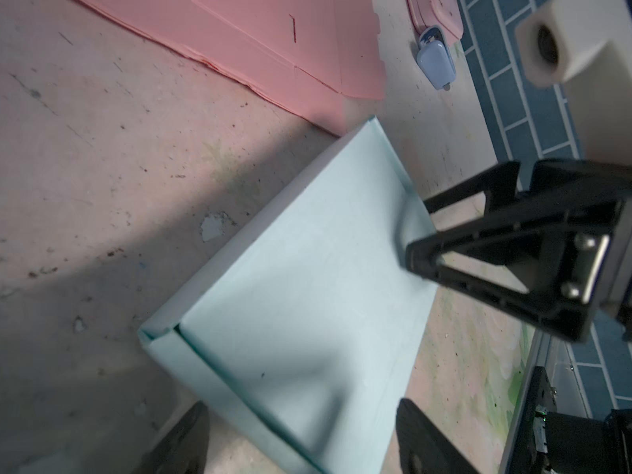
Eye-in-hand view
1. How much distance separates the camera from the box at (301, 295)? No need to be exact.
10 cm
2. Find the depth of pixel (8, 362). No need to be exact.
7 cm
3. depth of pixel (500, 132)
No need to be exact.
56 cm
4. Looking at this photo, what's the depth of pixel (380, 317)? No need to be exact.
13 cm
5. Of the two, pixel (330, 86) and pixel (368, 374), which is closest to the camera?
pixel (368, 374)
